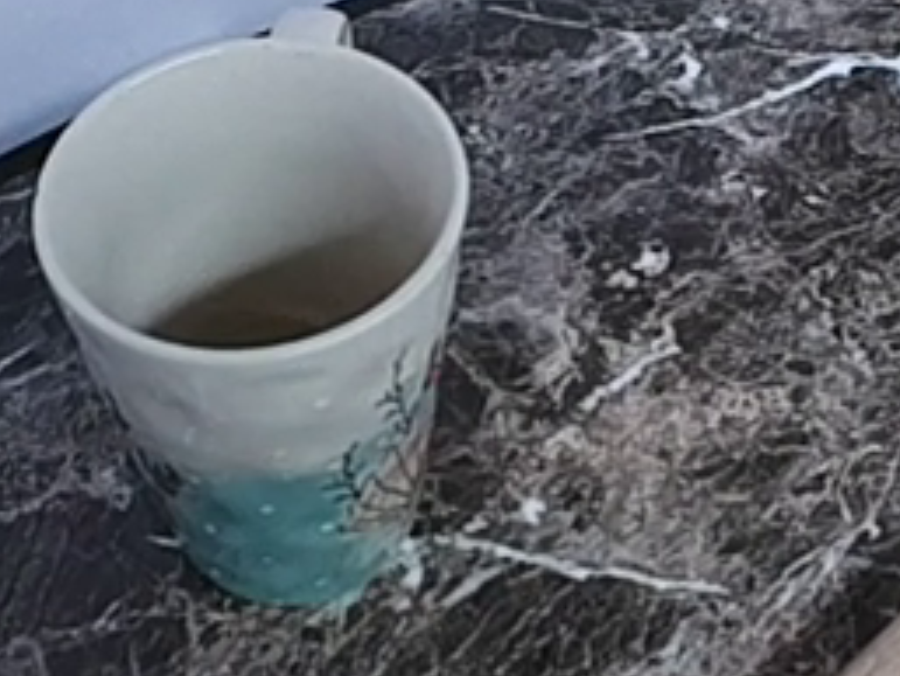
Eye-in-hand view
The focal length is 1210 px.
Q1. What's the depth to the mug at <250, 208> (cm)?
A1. Roughly 29.9 centimetres from the viewpoint.

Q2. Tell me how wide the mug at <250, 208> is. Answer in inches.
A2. It measures about 3.2 inches.

